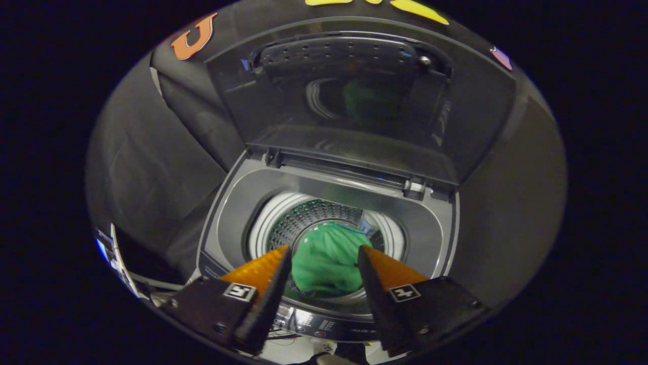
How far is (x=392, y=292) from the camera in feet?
0.21

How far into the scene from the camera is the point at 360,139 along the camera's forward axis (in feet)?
0.61

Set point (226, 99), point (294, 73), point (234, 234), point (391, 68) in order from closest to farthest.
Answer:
point (391, 68), point (294, 73), point (226, 99), point (234, 234)

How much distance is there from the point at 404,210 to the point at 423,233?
0.05m

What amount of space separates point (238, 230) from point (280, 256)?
174mm

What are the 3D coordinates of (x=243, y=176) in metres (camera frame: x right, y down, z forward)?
(-0.144, -0.015, 0.249)

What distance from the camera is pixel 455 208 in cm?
15.8

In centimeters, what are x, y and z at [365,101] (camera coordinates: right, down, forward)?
(3.7, -9.6, 14.2)

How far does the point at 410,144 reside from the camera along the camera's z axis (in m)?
0.17

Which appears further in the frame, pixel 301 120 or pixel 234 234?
pixel 234 234

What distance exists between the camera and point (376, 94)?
0.429ft

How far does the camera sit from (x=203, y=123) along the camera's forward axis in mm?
572

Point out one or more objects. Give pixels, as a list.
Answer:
- green garment [324, 258]
- control panel [314, 324]
- drum [304, 223]

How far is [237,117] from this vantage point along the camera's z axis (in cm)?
20.8

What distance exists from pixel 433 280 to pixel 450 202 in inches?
5.93

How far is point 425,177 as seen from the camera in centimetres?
18.5

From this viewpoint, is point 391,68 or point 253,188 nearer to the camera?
point 391,68

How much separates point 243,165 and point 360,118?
0.21 metres
